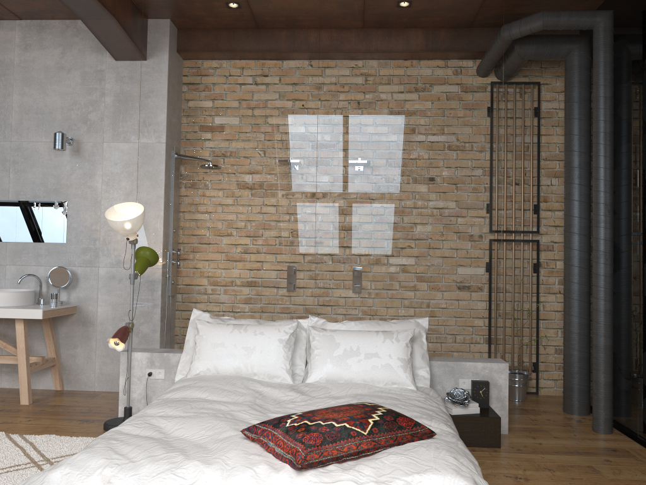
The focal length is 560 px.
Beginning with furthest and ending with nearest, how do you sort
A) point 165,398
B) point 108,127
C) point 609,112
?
point 108,127
point 609,112
point 165,398

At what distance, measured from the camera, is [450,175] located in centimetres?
425

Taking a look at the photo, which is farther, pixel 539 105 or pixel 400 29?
pixel 539 105

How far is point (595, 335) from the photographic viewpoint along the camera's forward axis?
160 inches

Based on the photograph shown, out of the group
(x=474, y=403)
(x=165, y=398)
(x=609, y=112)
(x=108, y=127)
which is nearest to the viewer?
(x=165, y=398)

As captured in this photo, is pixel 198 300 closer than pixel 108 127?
Yes

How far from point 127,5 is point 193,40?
73cm

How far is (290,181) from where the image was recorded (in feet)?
14.2

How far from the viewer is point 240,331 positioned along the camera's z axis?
3760 millimetres

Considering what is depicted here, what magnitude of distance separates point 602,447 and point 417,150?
242 centimetres

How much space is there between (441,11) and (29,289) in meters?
4.22

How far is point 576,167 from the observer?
15.0ft

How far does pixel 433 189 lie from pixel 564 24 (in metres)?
1.54

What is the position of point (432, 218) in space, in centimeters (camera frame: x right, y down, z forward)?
(83, -18, 425)

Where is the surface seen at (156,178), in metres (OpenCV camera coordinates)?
(-1.30, -0.50, 4.38)

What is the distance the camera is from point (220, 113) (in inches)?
172

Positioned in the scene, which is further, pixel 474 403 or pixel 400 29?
pixel 400 29

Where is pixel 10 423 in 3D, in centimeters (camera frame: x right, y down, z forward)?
(-222, 128, 396)

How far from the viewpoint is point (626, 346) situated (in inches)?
161

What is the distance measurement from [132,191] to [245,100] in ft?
4.76

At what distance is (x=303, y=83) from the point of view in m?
4.35

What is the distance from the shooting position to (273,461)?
2209 mm

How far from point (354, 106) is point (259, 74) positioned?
0.79 metres
